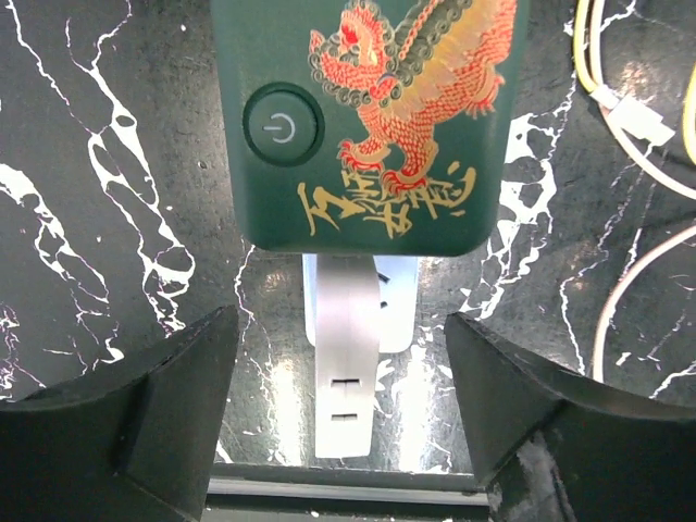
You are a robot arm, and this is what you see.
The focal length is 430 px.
Question: how far is the round power button from the camera along each axis (x right, y down, z forward)? give three numbers in inches.
Answer: (-0.5, -1.0, 3.1)

